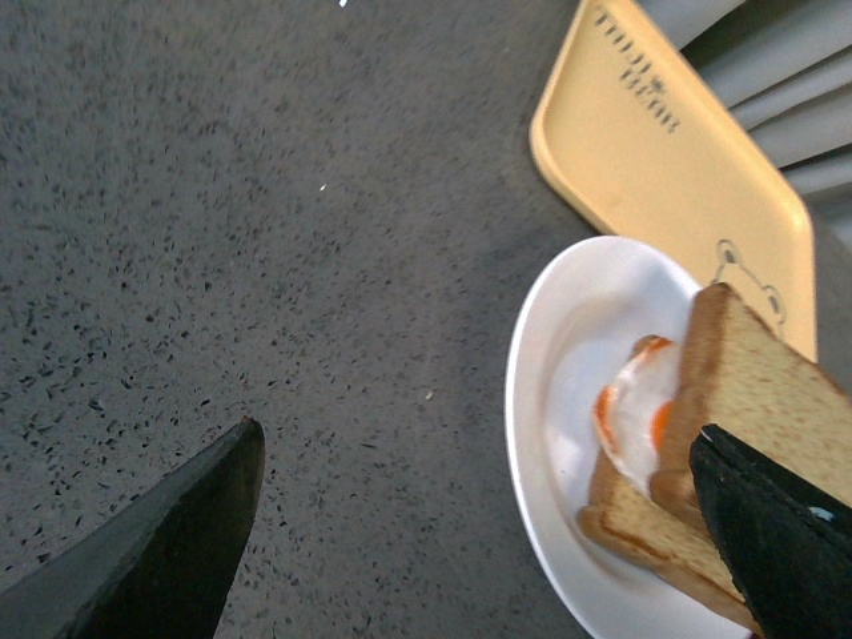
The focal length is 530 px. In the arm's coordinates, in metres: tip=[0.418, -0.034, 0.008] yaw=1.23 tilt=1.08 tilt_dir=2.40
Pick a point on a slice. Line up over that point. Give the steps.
Slice: pixel (747, 382)
Where the gripper would land: (268, 487)
Error right in the image ≈ 0.182 m
Error up in the image ≈ 0.054 m
Image right, in the arm's axes = (cos(yaw), sin(yaw)) = (cos(1.23), sin(1.23)) = (0.334, 0.942)
Image up, in the arm's axes = (-sin(yaw), cos(yaw)) = (-0.942, 0.334)
Move = error right · image right + error up · image up = 0.182 · (0.334, 0.942) + 0.054 · (-0.942, 0.334) = (0.010, 0.189) m
New position = tip + move = (0.418, -0.034) + (0.010, 0.189) = (0.428, 0.155) m
Distance to move = √(0.010² + 0.189²) = 0.189 m
Lined up already (within 0.02 m)? 0.189 ≥ 0.02, so no
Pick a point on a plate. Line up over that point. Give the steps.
Plate: pixel (610, 292)
Where the gripper would land: (268, 487)
Error right in the image ≈ 0.150 m
Error up in the image ≈ 0.106 m
Image right, in the arm's axes = (cos(yaw), sin(yaw)) = (cos(1.23), sin(1.23)) = (0.334, 0.942)
Image up, in the arm's axes = (-sin(yaw), cos(yaw)) = (-0.942, 0.334)
Move = error right · image right + error up · image up = 0.150 · (0.334, 0.942) + 0.106 · (-0.942, 0.334) = (-0.050, 0.177) m
New position = tip + move = (0.418, -0.034) + (-0.050, 0.177) = (0.368, 0.143) m
Distance to move = √((-0.050)² + 0.177²) = 0.184 m
Lined up already (within 0.02 m)? 0.184 ≥ 0.02, so no
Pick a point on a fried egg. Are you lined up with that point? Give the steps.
Fried egg: pixel (634, 405)
Where the gripper would land: (268, 487)
Error right in the image ≈ 0.157 m
Error up in the image ≈ 0.048 m
Image right, in the arm's axes = (cos(yaw), sin(yaw)) = (cos(1.23), sin(1.23)) = (0.334, 0.942)
Image up, in the arm's axes = (-sin(yaw), cos(yaw)) = (-0.942, 0.334)
Move = error right · image right + error up · image up = 0.157 · (0.334, 0.942) + 0.048 · (-0.942, 0.334) = (0.007, 0.164) m
New position = tip + move = (0.418, -0.034) + (0.007, 0.164) = (0.425, 0.130) m
Distance to move = √(0.007² + 0.164²) = 0.164 m
Lined up (within 0.02 m)? 0.164 ≥ 0.02, so no
